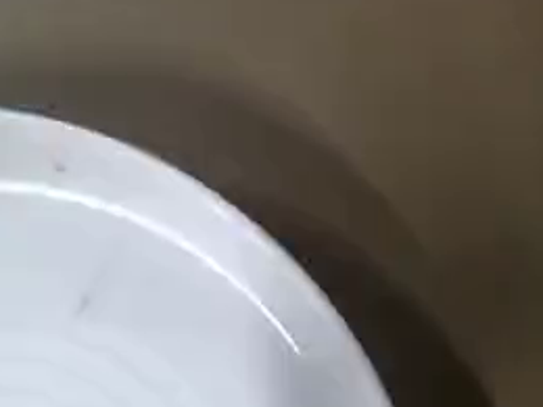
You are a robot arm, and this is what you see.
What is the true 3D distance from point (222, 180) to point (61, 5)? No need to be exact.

About 2 inches

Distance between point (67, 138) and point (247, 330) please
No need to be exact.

About 2 inches

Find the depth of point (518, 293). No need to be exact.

About 6 inches

